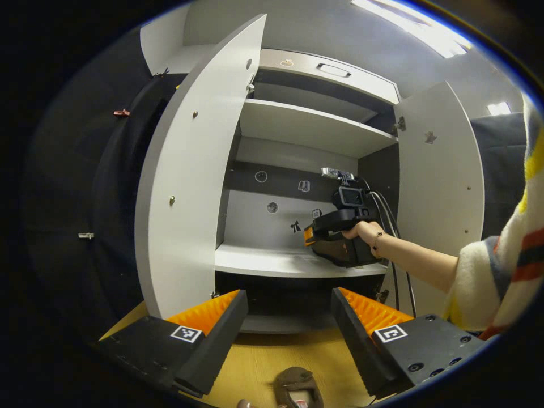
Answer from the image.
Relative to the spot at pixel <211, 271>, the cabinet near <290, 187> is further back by thirty-two centimetres.
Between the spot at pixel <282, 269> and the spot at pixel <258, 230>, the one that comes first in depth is the spot at pixel <282, 269>.
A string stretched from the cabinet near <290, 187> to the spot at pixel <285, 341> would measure sixty-three centimetres.
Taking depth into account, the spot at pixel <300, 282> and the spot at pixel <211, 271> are forty-three centimetres apart.
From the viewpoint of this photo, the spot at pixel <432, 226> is twenty-nine centimetres away.
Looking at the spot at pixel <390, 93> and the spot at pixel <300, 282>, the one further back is the spot at pixel <300, 282>.
